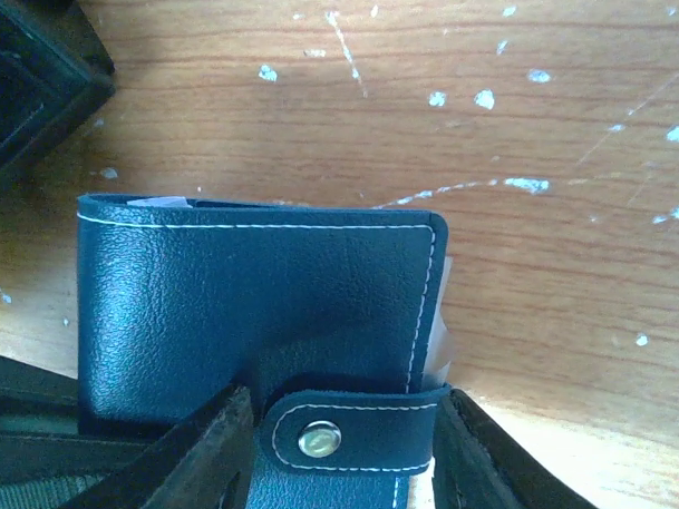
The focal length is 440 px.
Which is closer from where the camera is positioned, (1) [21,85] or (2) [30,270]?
(1) [21,85]

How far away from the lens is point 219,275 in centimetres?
8.3

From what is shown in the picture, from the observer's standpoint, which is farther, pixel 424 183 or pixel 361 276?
pixel 424 183

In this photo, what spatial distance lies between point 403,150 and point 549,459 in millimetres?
92

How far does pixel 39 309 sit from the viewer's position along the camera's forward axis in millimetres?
169

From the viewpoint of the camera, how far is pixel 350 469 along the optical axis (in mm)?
88

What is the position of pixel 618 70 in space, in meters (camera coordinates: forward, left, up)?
(0.104, -0.067, 0.044)

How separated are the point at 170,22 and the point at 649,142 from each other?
14.4cm

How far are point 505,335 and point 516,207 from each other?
0.112 ft

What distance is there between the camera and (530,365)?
0.375 feet

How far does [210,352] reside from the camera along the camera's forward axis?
0.09m

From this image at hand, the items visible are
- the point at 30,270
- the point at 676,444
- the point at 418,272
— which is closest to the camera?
the point at 418,272

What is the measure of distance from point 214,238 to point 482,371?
8.0 centimetres

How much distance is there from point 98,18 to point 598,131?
0.533ft

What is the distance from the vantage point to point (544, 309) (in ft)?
0.37

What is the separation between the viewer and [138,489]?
2.06 inches

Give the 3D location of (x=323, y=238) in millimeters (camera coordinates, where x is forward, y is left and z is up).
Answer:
(82, 3, 3)

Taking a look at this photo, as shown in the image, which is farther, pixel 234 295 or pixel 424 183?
pixel 424 183

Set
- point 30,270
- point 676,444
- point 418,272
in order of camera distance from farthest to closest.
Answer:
point 30,270 > point 676,444 > point 418,272

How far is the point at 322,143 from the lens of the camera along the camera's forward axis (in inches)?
5.05

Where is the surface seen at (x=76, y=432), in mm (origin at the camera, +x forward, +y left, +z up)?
(99, 60, -41)

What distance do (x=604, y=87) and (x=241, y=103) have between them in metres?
0.10

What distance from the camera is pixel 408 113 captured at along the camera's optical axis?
120 millimetres
